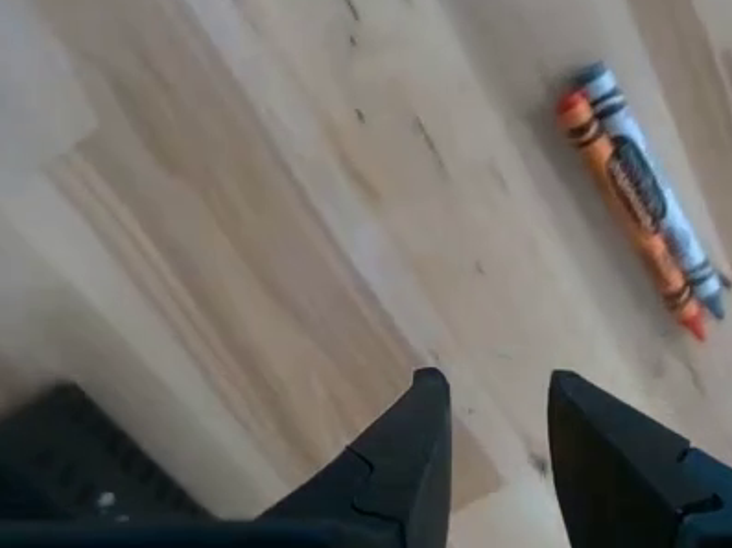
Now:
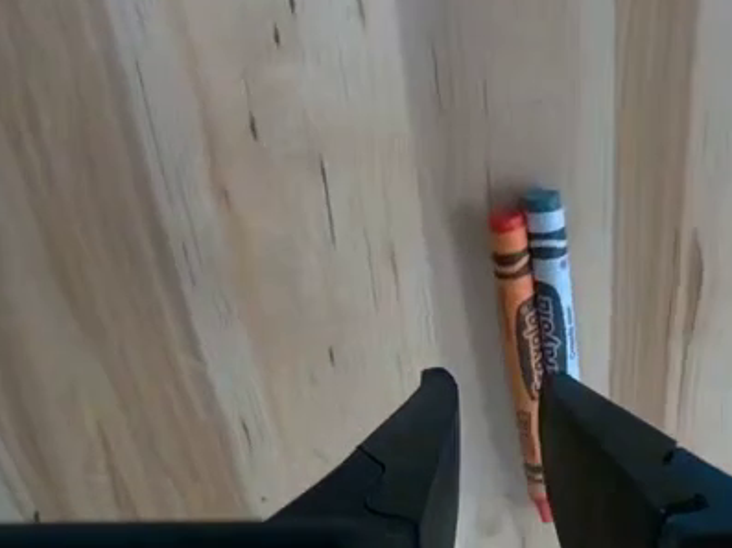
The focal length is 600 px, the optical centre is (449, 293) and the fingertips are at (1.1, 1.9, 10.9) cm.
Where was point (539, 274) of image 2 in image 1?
[611, 129]
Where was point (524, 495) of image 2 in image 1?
[674, 326]
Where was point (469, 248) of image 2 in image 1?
[548, 133]
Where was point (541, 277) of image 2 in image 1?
[613, 132]
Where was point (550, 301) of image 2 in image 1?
[629, 148]
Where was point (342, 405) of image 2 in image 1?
[499, 304]
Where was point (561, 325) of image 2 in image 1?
[645, 164]
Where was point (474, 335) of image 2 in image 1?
[577, 201]
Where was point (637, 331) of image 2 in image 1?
[708, 149]
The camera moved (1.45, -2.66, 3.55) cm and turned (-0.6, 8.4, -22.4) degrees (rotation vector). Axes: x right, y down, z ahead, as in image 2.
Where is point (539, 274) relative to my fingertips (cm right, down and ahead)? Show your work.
Same point in image 1: (611, 129)
Lens distortion: small
With the camera's turn undone = (611, 129) rotated by (0.6, -8.4, 22.4) degrees = (571, 183)
Disparity in y = 183 - 274 = -91 px
Pixels from centre = 183 - 293 = -110 px
Depth = (focal length * move down - pixels from centre * move ahead) / disparity = (600 * (-2.66) - (-110) * 3.55) / (-91) = (-1596 - (-390.5)) / (-91) = -1205.5 / (-91) = 13.2 cm
Right of the camera = (x - centre x) * depth / focal length = (539 - 449) * 13.2 / 600 = 2.0 cm
Down from the camera = (y - centre y) * depth / focal length = (274 - 293) * 13.2 / 600 = -0.4 cm
From the fingertips = (right, down, depth) - fingertips = (2.0, -0.4, 13.2) - (1.1, 1.9, 10.9) = (0.9, -2.3, 2.3) cm
Between the fingers? no
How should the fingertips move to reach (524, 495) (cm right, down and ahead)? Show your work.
Same point in image 1: (674, 326)
Lens distortion: small
With the camera's turn undone = (674, 326) rotated by (0.6, -8.4, 22.4) degrees = (553, 382)
Disparity in y = 382 - 495 = -113 px
Pixels from centre = 382 - 293 = 89 px
Depth = (focal length * move down - pixels from centre * move ahead) / disparity = (600 * (-2.66) - 89 * 3.55) / (-113) = (-1596 - 315.95) / (-113) = -1911.95 / (-113) = 16.9 cm
Right of the camera = (x - centre x) * depth / focal length = (524 - 449) * 16.9 / 600 = 2.1 cm
Down from the camera = (y - centre y) * depth / focal length = (495 - 293) * 16.9 / 600 = 5.7 cm
From the fingertips = (right, down, depth) - fingertips = (2.1, 5.7, 16.9) - (1.1, 1.9, 10.9) = (1.0, 3.8, 6.0) cm
Between the fingers? no
